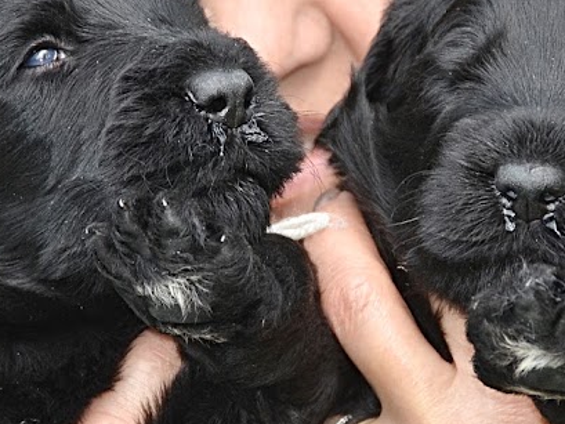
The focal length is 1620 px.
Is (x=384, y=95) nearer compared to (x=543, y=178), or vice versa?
(x=543, y=178)

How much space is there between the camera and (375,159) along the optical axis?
250cm

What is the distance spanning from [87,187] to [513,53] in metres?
0.65

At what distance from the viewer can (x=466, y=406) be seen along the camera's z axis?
2.36 meters

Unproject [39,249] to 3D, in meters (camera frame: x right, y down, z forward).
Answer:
(-0.34, 0.05, 2.24)

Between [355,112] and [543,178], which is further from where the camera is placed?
[355,112]

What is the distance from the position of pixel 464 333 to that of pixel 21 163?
665 mm

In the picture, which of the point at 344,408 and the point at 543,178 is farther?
the point at 344,408

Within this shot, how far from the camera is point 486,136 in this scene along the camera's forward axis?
7.25ft

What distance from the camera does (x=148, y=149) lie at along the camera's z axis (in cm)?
214

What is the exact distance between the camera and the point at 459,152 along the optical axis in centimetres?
224

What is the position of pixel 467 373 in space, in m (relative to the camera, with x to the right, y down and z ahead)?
(0.27, 0.24, 2.38)

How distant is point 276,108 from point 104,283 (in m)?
0.34

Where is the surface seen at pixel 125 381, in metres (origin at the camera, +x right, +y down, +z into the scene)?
(-0.22, 0.24, 2.25)

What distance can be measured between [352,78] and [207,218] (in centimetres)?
63

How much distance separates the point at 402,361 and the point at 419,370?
0.09 ft

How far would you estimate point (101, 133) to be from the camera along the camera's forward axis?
2185mm

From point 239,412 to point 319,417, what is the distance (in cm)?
23

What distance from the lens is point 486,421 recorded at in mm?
2354

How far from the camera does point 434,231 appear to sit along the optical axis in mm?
2245

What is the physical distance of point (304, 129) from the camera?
282 cm
